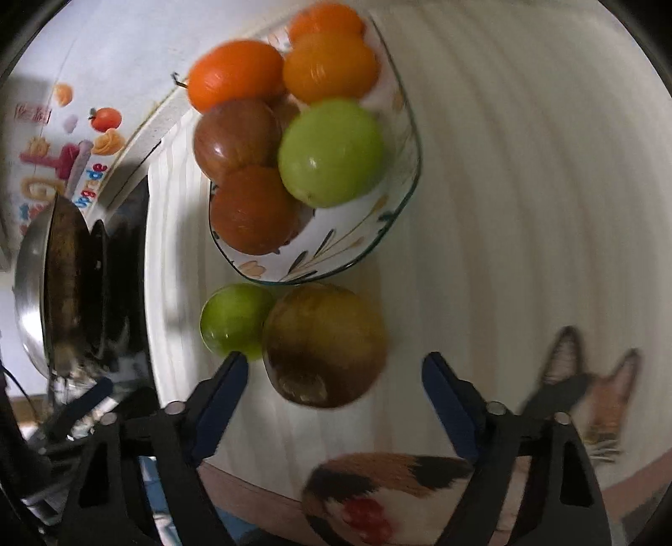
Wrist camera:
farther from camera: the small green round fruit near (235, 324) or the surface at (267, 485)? surface at (267, 485)
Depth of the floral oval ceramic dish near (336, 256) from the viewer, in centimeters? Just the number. 13.8
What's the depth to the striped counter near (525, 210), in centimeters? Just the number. 11.5
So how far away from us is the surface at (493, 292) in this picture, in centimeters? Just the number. 12.4
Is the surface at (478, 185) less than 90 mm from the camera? No.
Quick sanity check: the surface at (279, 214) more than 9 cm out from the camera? Yes.
